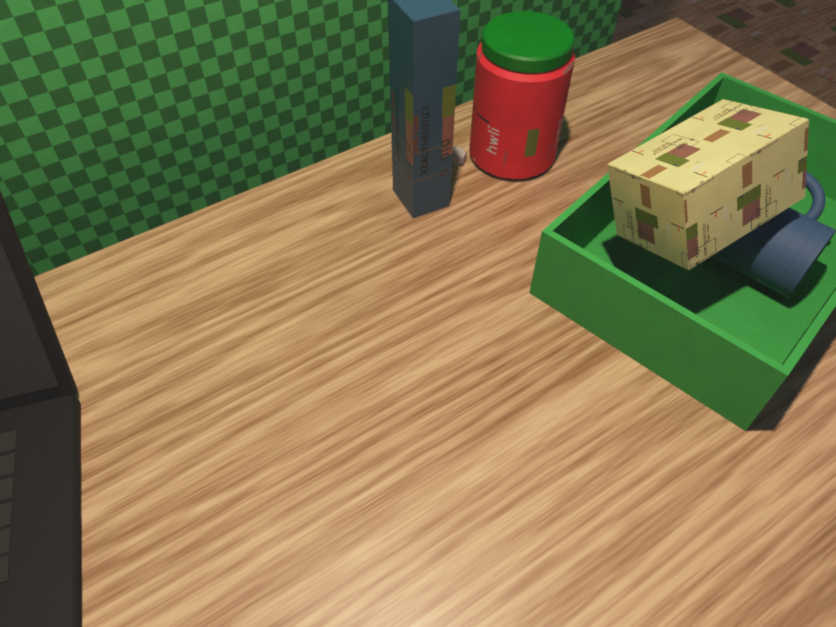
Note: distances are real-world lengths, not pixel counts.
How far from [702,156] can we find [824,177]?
0.809 feet

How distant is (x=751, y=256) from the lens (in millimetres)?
573

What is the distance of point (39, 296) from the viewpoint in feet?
1.613

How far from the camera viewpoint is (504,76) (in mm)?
604

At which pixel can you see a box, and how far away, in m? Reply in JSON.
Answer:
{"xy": [709, 180], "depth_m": 0.482}

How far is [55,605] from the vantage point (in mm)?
426

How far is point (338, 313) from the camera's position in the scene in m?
0.585

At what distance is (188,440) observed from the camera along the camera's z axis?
0.510 metres

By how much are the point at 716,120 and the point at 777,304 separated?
169mm

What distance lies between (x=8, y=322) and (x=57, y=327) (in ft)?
0.282

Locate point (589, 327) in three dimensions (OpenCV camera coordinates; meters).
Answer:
(0.142, 0.012, 0.572)

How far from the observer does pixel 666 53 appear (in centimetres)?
83.9

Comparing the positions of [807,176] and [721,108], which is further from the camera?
[807,176]

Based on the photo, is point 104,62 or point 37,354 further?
point 104,62

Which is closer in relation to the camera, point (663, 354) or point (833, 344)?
point (663, 354)

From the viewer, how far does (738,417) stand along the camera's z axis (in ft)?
1.687

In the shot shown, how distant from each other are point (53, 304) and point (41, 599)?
10.09 inches

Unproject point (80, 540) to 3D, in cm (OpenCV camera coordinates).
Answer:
(-22.4, 15.0, 45.9)
